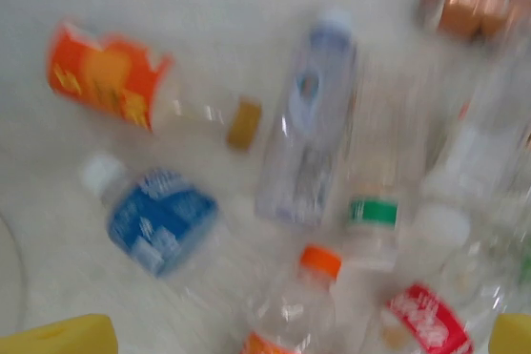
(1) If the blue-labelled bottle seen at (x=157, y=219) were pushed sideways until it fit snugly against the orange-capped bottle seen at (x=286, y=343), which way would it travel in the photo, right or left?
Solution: right
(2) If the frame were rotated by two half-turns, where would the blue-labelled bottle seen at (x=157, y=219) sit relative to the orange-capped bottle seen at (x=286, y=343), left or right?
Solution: left
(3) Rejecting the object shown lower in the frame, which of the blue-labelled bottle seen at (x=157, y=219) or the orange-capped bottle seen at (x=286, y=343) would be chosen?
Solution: the blue-labelled bottle
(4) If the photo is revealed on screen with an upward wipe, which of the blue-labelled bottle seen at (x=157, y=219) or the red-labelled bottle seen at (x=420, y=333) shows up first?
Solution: the red-labelled bottle
